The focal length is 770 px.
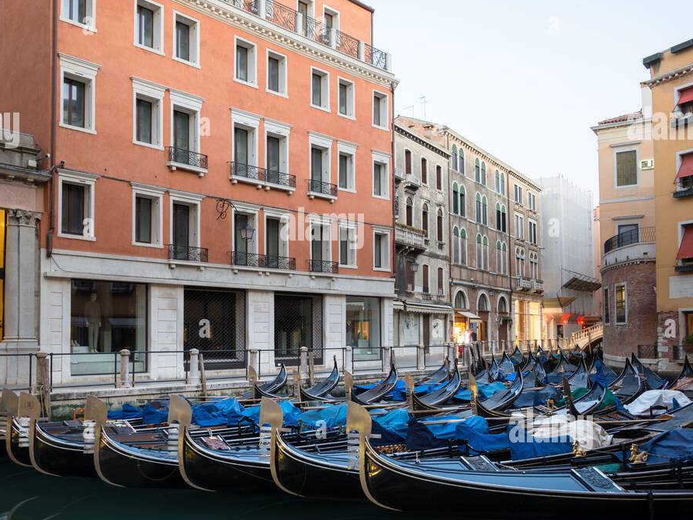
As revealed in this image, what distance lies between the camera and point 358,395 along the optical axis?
14.9 m

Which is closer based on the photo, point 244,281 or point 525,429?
point 525,429

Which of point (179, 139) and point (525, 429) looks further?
point (179, 139)

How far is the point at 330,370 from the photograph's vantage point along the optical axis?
19.5 m

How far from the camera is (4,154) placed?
14045 millimetres

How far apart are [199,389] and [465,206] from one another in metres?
22.0

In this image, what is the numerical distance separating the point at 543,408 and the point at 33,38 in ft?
39.2

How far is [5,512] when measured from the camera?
840cm

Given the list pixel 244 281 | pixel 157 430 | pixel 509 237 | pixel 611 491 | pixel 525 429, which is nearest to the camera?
pixel 611 491

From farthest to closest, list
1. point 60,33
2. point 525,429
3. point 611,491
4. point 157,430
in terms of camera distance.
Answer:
point 60,33 → point 157,430 → point 525,429 → point 611,491

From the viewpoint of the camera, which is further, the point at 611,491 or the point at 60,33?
the point at 60,33

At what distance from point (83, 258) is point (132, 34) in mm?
4975

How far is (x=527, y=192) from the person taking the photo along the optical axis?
146 ft

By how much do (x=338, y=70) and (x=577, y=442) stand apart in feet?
50.0

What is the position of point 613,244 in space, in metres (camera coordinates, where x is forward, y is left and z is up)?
(26.27, -8.99, 0.53)

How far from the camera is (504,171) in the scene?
133 ft

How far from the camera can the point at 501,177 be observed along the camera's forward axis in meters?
39.9

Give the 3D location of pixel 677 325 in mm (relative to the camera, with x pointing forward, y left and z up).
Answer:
(21209, -8996, -1784)

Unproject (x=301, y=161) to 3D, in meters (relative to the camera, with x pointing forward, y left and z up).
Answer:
(20.18, 1.18, 2.57)

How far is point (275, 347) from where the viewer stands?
1919 cm

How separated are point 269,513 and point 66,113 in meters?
9.89

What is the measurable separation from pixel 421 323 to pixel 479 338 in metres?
7.78

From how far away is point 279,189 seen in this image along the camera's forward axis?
19.4 metres
